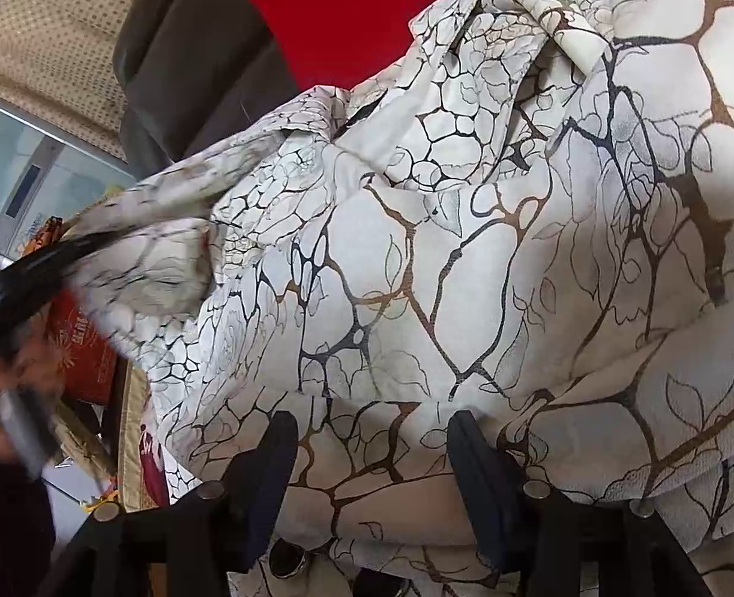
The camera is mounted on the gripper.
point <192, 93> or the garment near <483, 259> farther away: point <192, 93>
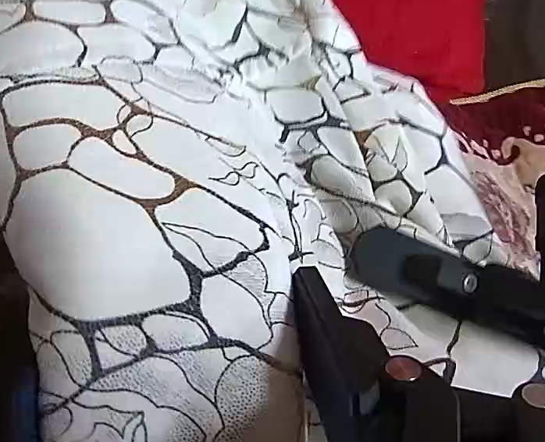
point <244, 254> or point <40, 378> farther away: point <244, 254>
